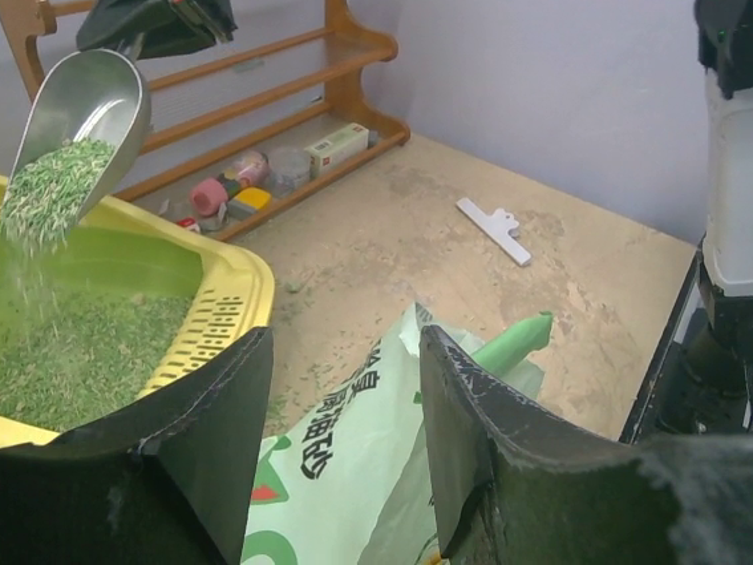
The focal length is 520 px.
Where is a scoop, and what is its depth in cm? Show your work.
Pixel: (94, 93)
Edge pixels: (35, 99), (137, 156)
Span in the image = √((137 - 35)² + (156 - 99)²) = 117 px
Real span ≈ 8.2 cm
Distance = focal length · real span / span in the image = 520 · 8.2 / 117 = 36.4 cm
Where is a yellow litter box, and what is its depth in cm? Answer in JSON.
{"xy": [233, 298], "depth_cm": 47.6}
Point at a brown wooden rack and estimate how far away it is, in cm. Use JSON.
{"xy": [27, 12], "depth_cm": 47.1}
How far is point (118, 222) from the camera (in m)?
0.52
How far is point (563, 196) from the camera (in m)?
0.81
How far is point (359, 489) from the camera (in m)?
0.26
